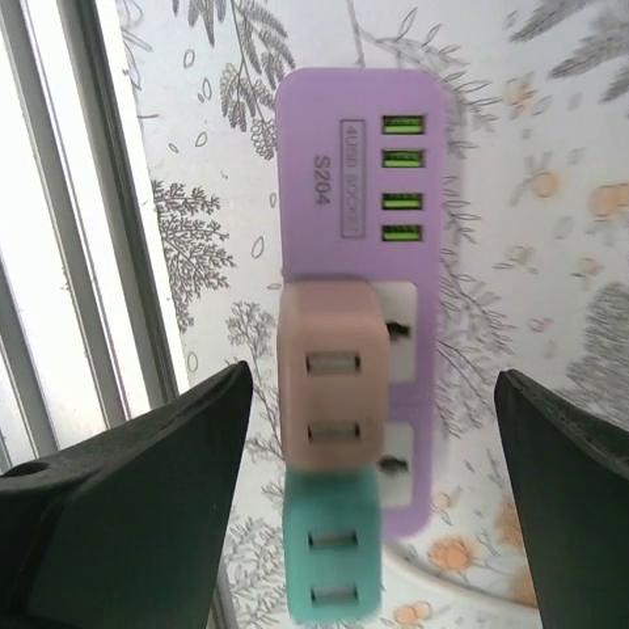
Should the TCP slide left or right to align with the ribbed aluminium rail seen at column 49, row 197?
A. left
B. right
A
Is the ribbed aluminium rail seen at column 49, row 197 beyond where the jaws end up after a 3 centimeters advance along their pointing direction?
A. Yes
B. No
A
Sideways distance, fingertips to the flat purple plastic socket block seen at column 363, row 144, in cm?
Left 0.3 centimeters.
Distance, please: fingertips to the pinkish-beige square plug seen at column 333, row 387.
A. 3.2 centimeters
B. 6.5 centimeters
A
